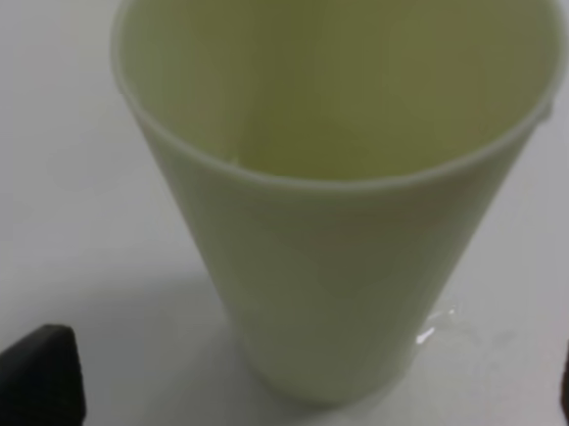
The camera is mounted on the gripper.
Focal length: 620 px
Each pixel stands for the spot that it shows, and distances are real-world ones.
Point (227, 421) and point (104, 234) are 9.3 cm apart.
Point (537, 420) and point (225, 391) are 10.2 cm apart.
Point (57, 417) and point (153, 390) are 9.3 cm apart.
